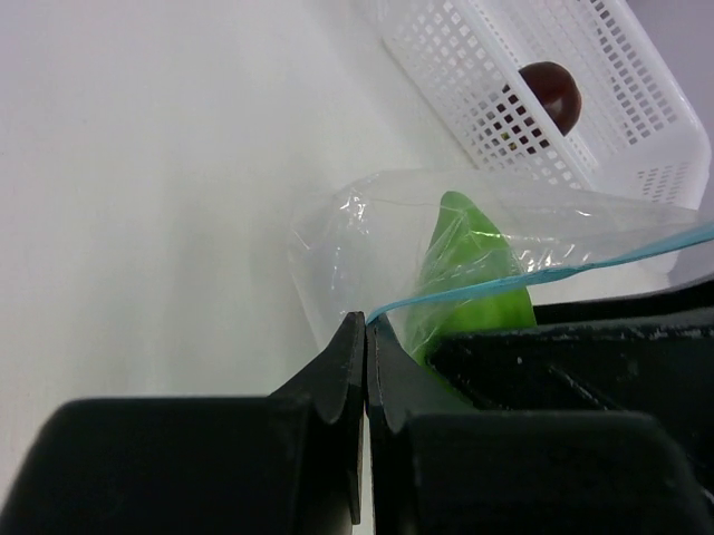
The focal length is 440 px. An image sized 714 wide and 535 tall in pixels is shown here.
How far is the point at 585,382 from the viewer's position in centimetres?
11.9

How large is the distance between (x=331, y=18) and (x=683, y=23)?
0.524 m

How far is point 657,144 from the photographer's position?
19.39 inches

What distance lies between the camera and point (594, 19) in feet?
1.547

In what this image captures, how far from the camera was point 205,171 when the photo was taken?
284 mm

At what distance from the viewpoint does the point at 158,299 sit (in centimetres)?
25.0

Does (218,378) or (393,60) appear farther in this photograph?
(393,60)

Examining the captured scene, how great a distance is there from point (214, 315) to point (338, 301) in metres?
0.082

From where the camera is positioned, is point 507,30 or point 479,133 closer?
point 479,133

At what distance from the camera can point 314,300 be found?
11.65 inches

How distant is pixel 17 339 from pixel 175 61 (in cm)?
19.9

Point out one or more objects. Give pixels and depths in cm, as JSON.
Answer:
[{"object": "zip-top bag", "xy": [357, 240], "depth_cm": 32.6}]

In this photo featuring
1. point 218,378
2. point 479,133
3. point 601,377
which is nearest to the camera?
point 601,377

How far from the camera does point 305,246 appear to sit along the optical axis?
304mm

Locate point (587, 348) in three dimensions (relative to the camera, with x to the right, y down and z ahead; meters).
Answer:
(0.061, 0.022, 0.118)

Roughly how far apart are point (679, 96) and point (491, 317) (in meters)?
0.483

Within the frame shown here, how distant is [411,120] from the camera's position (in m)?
0.394

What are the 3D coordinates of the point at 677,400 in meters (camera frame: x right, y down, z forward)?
(0.079, 0.033, 0.108)
